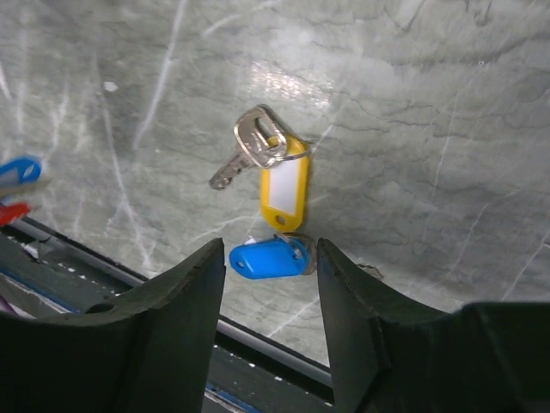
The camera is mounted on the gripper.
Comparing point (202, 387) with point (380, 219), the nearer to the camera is point (202, 387).
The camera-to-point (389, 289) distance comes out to 9.0 cm.
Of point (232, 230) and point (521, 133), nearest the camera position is point (521, 133).
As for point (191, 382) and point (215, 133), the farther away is point (215, 133).
